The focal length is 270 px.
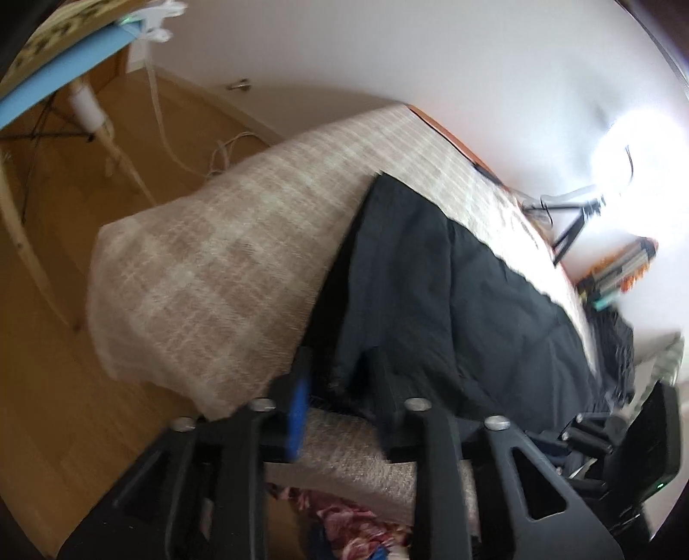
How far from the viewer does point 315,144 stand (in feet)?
0.730

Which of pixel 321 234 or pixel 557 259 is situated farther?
pixel 557 259

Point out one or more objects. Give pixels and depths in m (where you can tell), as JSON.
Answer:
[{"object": "white cable", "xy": [159, 116]}, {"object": "black pants", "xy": [452, 293], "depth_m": 0.194}, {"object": "bright lamp", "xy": [633, 151]}, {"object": "black stand", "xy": [573, 224]}, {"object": "wooden floor", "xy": [65, 345]}]

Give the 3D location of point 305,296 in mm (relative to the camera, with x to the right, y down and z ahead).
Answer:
(-19, 7, 147)

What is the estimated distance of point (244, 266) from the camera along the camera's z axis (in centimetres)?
13.9

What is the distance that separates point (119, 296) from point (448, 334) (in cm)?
20.4

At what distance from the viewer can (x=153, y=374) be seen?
107 mm

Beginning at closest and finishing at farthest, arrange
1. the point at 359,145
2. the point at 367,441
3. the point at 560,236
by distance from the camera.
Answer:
1. the point at 367,441
2. the point at 359,145
3. the point at 560,236

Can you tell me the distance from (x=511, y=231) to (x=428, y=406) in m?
0.397

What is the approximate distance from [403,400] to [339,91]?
2.359 ft

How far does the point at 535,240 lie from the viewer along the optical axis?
0.416m

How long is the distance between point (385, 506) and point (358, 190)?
23.5cm

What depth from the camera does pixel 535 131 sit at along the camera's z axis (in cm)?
39.8

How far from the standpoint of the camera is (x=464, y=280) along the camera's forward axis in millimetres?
209

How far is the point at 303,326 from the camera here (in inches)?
5.44

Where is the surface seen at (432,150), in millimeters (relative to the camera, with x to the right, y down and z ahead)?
(143, -205, 353)

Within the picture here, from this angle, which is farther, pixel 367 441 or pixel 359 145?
pixel 359 145

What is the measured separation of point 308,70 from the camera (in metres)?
0.537
